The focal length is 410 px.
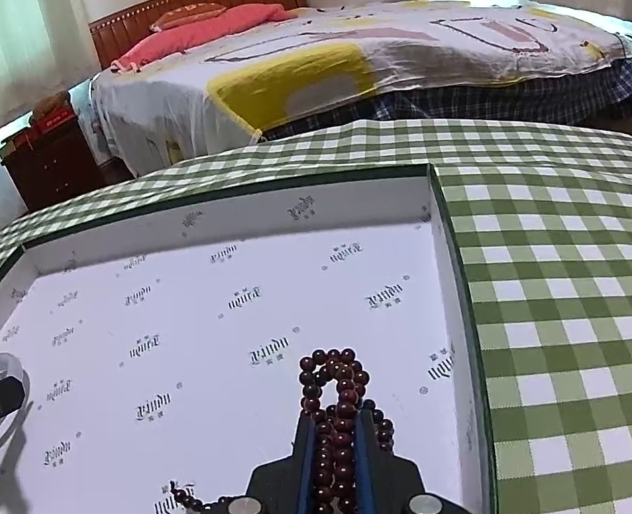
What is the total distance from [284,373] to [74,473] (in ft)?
0.359

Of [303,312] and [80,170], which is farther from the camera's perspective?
[80,170]

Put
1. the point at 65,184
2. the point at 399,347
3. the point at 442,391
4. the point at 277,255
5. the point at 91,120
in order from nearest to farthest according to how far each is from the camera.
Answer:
the point at 442,391, the point at 399,347, the point at 277,255, the point at 65,184, the point at 91,120

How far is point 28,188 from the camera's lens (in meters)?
1.698

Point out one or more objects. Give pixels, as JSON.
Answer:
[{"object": "box", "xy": [447, 246]}]

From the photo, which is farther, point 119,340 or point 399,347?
point 119,340

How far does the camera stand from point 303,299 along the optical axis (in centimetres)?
19.8

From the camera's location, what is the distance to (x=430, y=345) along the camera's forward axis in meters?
0.160

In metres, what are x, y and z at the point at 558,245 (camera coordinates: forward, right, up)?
(0.199, 0.135, 0.012)

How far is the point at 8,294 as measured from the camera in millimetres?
264

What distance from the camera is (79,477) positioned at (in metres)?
0.138

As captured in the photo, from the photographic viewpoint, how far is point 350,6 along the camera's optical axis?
213.7 centimetres

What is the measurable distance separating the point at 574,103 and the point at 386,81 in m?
0.635

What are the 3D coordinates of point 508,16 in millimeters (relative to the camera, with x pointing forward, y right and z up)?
(936, 534, 730)

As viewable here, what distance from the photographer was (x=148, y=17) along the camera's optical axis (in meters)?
1.960

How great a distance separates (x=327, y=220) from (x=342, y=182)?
1.03 inches

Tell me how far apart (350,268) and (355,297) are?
0.022m

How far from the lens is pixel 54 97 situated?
169.6 cm
